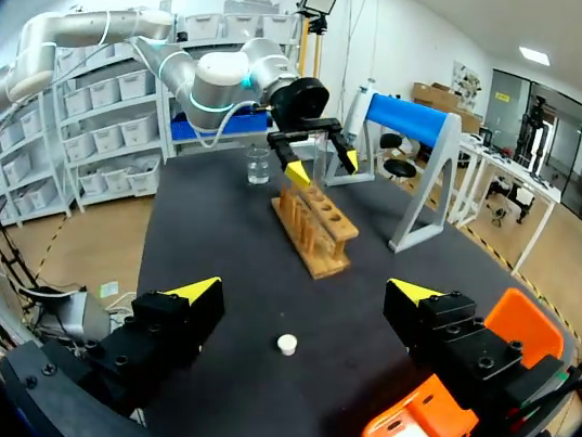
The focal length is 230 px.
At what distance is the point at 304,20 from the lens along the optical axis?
1.346m

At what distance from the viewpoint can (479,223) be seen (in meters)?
1.740

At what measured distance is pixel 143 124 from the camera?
5.031 ft

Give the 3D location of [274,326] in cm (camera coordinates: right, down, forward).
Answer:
(-2.4, 15.0, 29.2)

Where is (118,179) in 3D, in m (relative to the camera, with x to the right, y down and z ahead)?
(-1.631, -0.325, 1.681)

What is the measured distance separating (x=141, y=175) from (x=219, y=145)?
0.863 metres

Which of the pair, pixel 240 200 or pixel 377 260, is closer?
pixel 377 260

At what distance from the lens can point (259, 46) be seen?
1.264ft

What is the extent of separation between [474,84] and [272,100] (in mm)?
5283

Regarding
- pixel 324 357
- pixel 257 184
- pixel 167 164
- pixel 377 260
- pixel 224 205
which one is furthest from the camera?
pixel 167 164

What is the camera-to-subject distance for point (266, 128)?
191.3cm

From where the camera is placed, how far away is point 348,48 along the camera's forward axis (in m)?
2.141

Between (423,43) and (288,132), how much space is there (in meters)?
3.789

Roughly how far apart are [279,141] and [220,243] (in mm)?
223

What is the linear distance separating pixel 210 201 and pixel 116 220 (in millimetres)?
1779

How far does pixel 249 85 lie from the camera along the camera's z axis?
1.367ft

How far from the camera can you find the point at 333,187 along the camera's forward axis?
623mm

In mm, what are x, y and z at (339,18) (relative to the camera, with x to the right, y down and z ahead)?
(538, -2350, 1894)

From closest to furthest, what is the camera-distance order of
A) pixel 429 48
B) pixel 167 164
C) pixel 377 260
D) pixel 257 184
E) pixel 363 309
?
pixel 363 309 → pixel 377 260 → pixel 257 184 → pixel 167 164 → pixel 429 48

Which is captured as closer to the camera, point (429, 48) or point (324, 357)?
point (324, 357)

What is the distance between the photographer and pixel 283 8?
1.669 m

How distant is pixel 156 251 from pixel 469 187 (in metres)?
3.406

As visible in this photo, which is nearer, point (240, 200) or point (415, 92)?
point (240, 200)
